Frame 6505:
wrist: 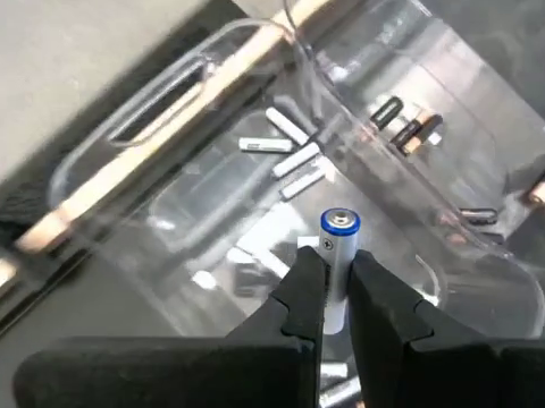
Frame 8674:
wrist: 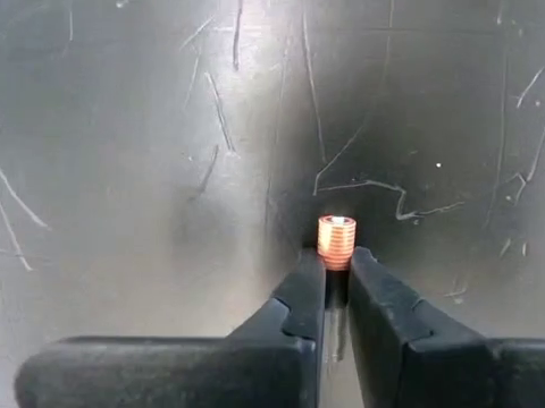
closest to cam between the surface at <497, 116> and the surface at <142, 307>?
the surface at <497, 116>

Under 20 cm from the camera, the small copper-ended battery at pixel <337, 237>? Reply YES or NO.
YES

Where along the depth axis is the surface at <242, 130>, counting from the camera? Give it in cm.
9.4 cm

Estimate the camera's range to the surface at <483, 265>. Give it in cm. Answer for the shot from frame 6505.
29.5 cm

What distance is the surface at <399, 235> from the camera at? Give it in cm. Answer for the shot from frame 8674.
9.7 cm

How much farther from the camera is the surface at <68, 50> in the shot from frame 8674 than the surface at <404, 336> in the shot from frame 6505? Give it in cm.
3.5 cm

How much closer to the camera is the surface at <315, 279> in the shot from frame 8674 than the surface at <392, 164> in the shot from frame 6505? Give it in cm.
22.5 cm

